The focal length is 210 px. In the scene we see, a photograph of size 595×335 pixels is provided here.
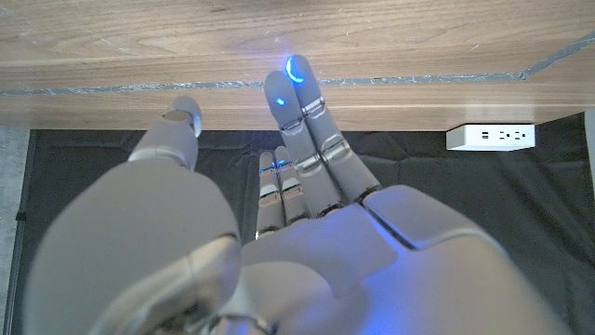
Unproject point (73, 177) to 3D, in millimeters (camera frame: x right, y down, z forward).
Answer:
(-694, 14, 659)

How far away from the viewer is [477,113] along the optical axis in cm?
39.7

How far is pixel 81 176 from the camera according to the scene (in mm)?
655

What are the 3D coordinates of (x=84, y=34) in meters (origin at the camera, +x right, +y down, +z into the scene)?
(-0.226, -0.137, 0.225)

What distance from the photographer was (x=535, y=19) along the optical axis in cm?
18.3

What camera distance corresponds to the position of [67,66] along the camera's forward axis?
29.0 centimetres

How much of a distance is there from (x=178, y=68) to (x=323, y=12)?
8.14 inches

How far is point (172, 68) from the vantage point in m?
0.283

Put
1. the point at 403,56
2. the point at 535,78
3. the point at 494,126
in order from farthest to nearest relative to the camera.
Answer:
the point at 494,126, the point at 535,78, the point at 403,56

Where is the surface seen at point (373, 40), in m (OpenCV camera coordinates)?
(0.083, -0.126, 0.215)

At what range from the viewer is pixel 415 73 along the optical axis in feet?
0.897

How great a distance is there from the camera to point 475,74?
0.887 feet

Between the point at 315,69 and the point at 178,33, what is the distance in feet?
0.523

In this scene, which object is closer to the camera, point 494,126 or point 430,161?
point 494,126

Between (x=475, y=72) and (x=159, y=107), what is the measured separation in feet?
1.756

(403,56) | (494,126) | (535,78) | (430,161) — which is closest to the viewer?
(403,56)

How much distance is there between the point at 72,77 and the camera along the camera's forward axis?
0.320 m

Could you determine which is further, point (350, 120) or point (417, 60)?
point (350, 120)

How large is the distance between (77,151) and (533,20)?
102.5cm

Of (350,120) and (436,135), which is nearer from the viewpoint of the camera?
(350,120)

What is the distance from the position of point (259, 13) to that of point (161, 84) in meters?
0.230

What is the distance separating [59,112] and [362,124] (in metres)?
0.710

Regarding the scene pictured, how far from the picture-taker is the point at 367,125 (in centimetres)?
49.1
